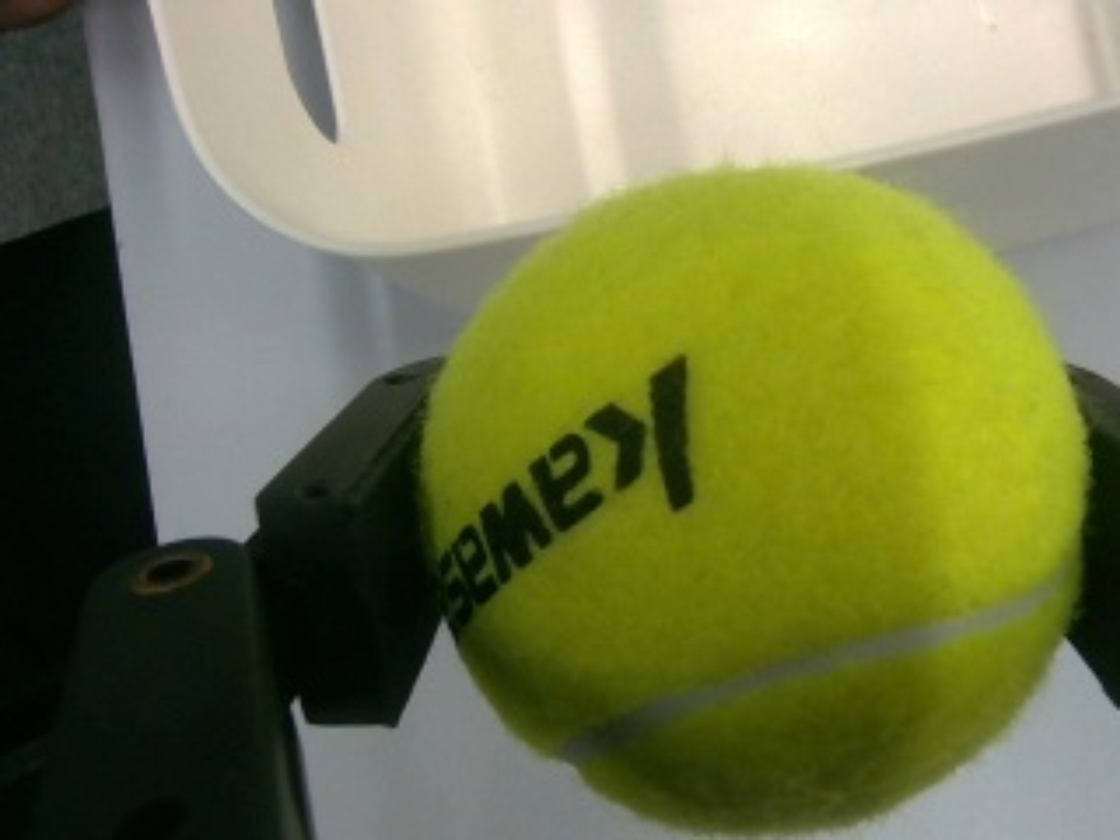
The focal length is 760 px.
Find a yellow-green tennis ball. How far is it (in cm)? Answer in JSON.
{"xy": [754, 449], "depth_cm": 6.0}
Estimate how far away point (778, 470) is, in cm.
6.0
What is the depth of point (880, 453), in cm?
6.0
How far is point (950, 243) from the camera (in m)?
0.070
